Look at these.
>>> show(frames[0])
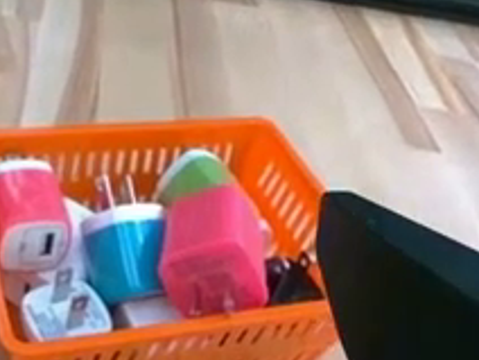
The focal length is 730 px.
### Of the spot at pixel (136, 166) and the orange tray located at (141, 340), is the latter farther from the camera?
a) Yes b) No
b

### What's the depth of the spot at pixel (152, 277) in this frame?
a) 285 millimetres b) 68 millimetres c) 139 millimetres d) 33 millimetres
a

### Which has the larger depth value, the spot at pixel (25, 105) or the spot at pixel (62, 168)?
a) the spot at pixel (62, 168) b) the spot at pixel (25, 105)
b

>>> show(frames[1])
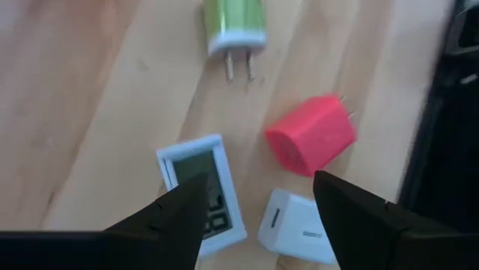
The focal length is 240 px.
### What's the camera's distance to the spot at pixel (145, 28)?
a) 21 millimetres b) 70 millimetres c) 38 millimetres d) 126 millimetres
d

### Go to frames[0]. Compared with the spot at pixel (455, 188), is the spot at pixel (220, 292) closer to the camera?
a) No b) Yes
b

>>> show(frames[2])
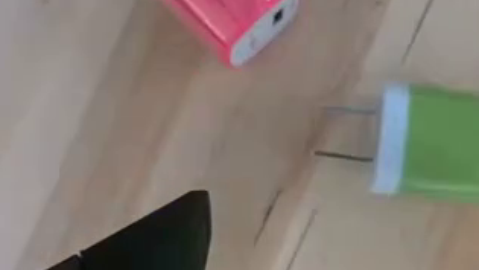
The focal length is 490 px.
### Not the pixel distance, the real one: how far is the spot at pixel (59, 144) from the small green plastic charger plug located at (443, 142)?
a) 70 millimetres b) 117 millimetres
b

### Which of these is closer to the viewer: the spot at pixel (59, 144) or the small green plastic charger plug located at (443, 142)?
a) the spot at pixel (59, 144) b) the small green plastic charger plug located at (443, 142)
b

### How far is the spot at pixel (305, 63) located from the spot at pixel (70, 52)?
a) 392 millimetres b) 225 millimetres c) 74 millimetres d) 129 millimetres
c

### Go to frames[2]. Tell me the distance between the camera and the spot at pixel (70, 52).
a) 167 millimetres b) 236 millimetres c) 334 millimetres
a

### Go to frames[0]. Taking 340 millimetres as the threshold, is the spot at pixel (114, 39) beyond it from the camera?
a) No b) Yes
b

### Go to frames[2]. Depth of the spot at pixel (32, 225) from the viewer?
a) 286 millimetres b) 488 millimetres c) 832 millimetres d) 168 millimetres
d

